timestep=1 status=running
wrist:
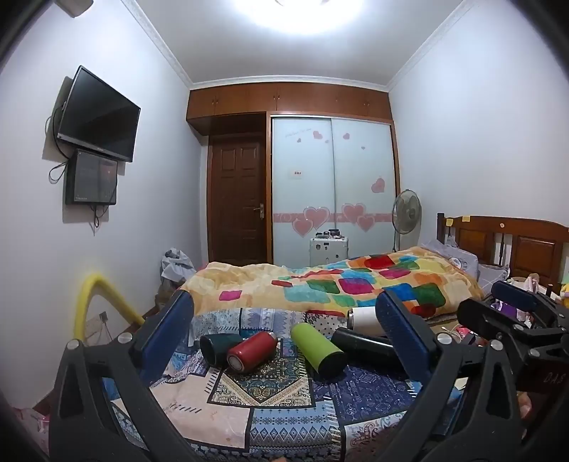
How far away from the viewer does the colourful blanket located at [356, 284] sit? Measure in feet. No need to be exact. About 3 feet
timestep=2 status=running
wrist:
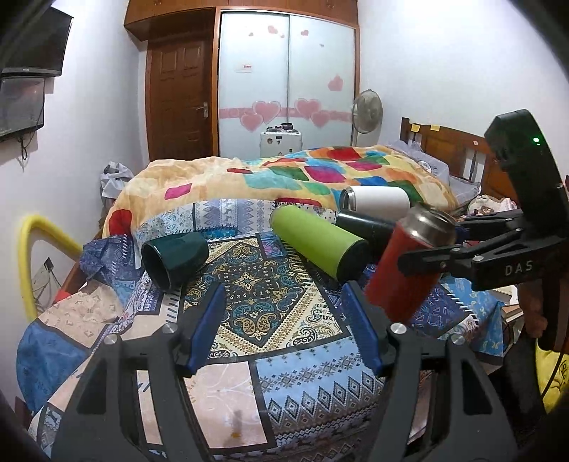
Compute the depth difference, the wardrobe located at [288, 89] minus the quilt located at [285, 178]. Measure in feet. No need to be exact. About 4 feet
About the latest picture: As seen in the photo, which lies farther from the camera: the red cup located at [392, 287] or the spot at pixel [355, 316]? The red cup located at [392, 287]
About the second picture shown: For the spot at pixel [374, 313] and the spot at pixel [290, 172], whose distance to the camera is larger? The spot at pixel [290, 172]
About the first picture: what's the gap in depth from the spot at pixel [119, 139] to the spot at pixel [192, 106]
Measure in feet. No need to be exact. About 4 feet
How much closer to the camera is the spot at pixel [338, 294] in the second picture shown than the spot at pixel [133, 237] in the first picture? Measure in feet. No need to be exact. 4 feet
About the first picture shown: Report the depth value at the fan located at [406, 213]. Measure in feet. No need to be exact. About 6 feet
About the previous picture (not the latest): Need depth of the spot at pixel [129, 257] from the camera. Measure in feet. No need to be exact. About 4 feet
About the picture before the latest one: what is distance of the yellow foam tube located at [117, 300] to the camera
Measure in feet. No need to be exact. About 4 feet
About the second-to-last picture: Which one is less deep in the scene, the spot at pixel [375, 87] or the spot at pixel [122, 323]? The spot at pixel [122, 323]
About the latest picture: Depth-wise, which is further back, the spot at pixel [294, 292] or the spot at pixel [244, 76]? The spot at pixel [244, 76]
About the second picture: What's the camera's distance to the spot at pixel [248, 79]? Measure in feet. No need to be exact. About 6 feet
